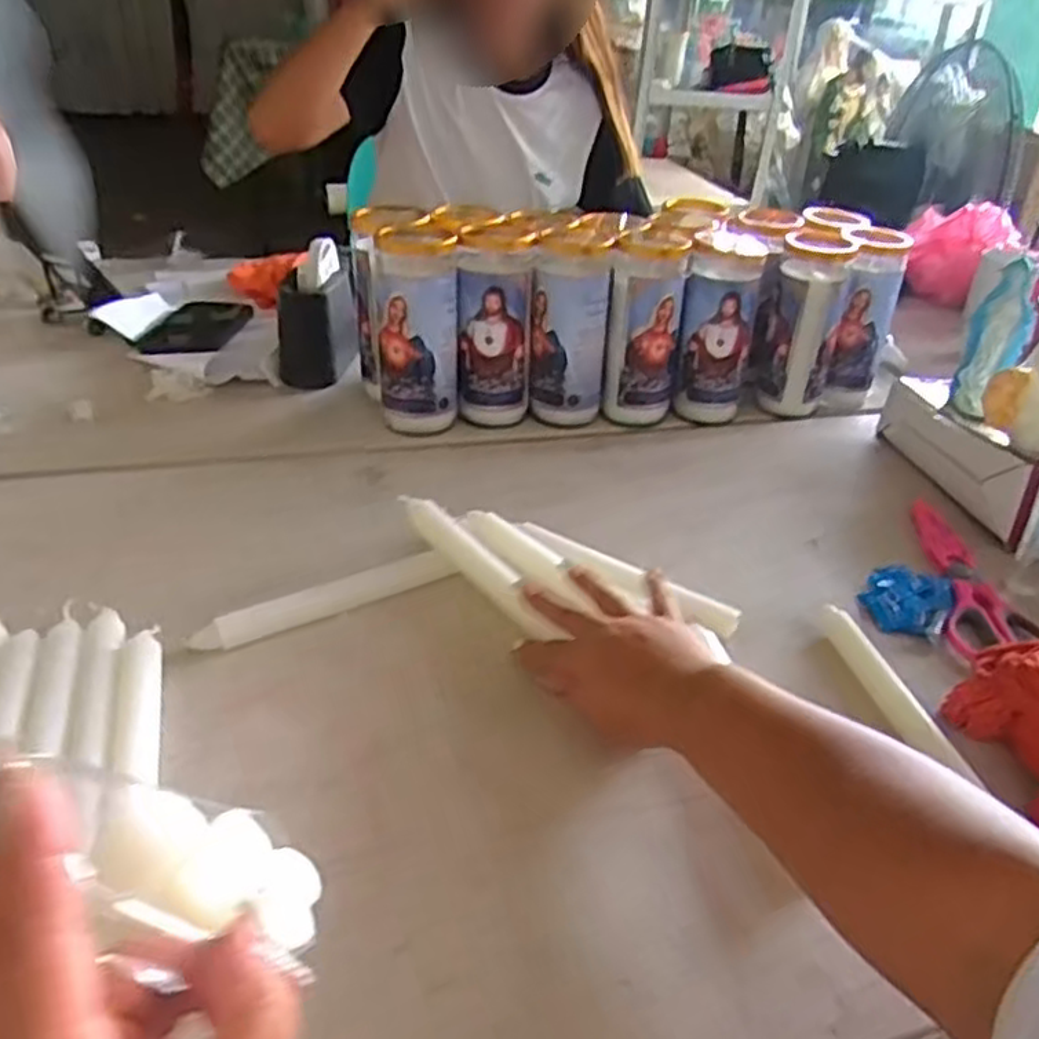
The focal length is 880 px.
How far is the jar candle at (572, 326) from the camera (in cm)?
88.7
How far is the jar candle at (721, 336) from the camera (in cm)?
90.7
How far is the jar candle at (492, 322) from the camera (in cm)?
85.6
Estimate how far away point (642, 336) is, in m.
0.855
